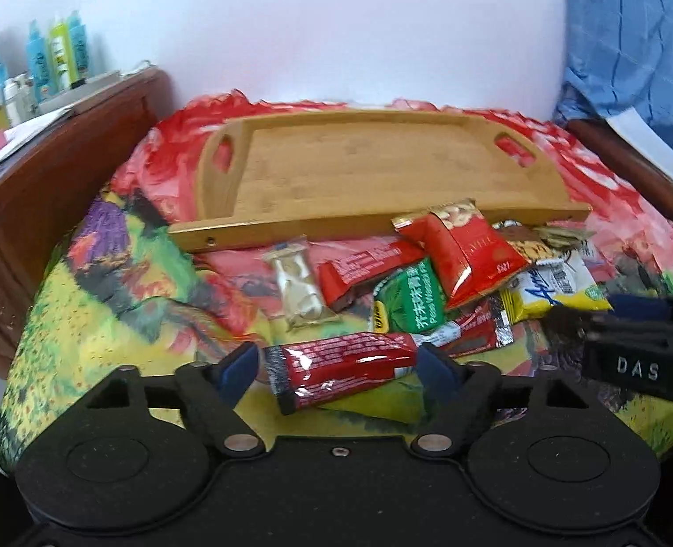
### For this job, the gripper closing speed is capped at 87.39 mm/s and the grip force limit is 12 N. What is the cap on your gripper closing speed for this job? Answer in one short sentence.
The gripper closing speed is capped at 87.39 mm/s.

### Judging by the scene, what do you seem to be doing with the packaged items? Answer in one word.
Sorting

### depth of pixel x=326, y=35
around 54.4 centimeters

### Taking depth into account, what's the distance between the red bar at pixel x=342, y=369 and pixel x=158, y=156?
around 43.0 centimeters

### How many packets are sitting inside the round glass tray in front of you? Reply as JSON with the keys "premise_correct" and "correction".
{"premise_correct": false, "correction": "The tray is a wooden one with straight long sides, not round glass, and it is empty."}

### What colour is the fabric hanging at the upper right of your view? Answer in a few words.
Light blue

